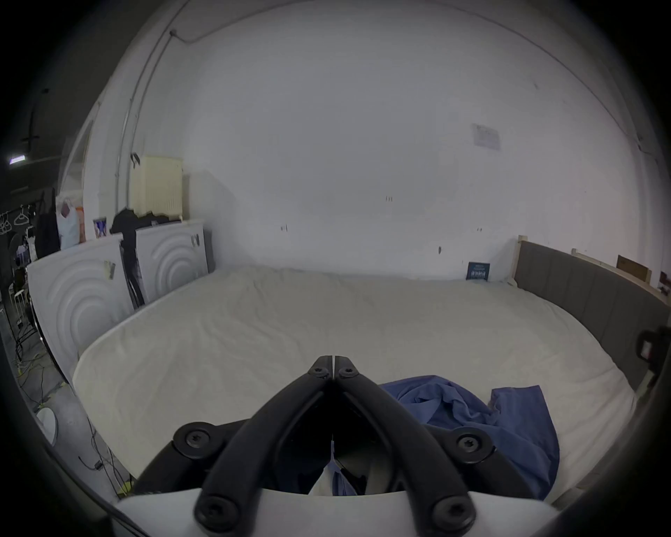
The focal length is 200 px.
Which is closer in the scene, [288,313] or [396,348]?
[396,348]

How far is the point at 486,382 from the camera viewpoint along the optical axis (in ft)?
1.149

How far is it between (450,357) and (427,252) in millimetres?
802

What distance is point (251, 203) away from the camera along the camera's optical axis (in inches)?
48.12

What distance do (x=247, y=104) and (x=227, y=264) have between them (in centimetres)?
122.3

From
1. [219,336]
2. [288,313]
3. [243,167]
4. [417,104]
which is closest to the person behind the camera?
[219,336]

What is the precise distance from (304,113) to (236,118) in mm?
539

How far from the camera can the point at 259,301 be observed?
76.6 centimetres

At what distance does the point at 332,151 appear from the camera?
1.060m

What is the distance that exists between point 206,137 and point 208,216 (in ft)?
2.140

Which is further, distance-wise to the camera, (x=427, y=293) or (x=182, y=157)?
(x=182, y=157)

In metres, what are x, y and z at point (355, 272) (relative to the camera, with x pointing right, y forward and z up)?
(0.125, 1.239, -0.020)

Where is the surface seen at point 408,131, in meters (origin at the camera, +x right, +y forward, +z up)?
(0.439, 0.959, 0.827)

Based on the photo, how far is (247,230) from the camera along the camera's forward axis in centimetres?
127.8

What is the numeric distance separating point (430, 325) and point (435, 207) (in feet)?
2.503

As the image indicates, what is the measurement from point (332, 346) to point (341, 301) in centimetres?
29.0

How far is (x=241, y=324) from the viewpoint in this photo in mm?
588

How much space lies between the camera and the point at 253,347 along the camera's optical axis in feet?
1.622

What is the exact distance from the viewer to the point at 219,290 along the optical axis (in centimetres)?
83.8

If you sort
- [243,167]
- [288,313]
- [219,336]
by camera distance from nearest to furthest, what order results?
1. [219,336]
2. [288,313]
3. [243,167]

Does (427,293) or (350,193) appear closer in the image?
(427,293)

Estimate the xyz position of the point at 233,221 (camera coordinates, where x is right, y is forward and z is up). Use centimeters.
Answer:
(-72.4, 127.6, 34.7)

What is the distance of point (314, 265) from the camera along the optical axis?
1.267m
